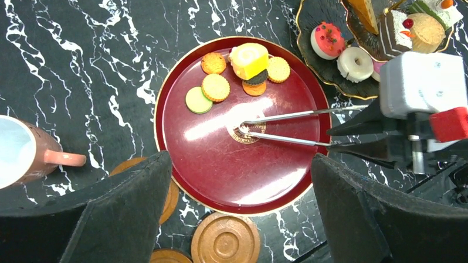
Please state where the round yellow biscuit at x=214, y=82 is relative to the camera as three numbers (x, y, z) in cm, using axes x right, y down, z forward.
(-4.8, -7.0, 42.3)

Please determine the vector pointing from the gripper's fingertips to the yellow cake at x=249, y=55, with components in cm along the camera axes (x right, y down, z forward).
(1.1, -13.1, 26.4)

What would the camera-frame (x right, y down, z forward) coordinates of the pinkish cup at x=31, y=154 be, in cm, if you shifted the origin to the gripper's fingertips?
(-23.2, 1.5, 12.8)

